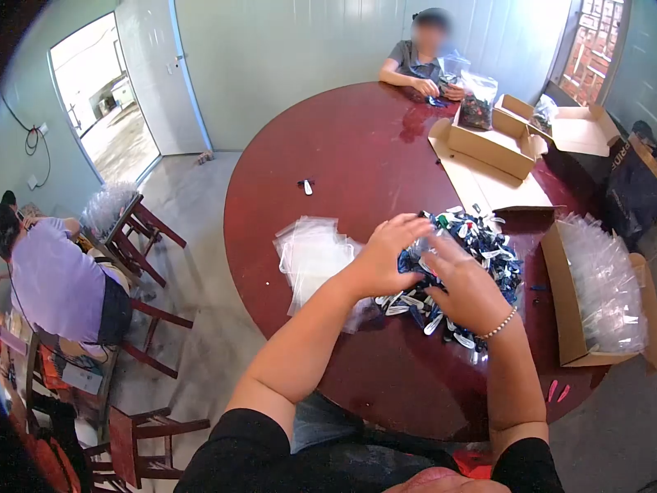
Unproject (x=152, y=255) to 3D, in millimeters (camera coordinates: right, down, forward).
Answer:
(-1372, 64, 1609)

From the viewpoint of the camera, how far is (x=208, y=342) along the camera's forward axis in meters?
1.235

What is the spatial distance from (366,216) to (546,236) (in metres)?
0.444

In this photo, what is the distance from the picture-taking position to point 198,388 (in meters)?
1.077

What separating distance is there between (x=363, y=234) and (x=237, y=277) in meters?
0.270

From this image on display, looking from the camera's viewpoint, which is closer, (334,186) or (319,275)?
(319,275)

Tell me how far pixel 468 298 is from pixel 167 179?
8.567ft

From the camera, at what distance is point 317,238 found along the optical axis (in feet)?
1.638

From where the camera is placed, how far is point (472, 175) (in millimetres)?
603

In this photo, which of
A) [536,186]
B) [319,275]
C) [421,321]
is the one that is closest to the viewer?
[421,321]

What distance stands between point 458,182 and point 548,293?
367 millimetres

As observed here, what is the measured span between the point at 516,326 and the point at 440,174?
18.91 inches

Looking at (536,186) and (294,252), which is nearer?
(294,252)

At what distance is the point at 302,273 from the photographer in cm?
45.1

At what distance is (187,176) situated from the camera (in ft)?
6.746

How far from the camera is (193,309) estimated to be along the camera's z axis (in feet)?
4.286

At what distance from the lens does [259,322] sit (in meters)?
0.413

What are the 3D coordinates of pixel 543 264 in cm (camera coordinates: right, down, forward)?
(49.2, 4.3, 42.7)

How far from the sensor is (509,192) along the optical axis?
0.565 metres

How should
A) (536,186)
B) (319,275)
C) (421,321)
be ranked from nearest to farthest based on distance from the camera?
(421,321) < (319,275) < (536,186)

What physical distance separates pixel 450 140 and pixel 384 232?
512 mm

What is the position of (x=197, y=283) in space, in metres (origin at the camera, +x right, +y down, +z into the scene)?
(-0.837, 0.232, 1.443)
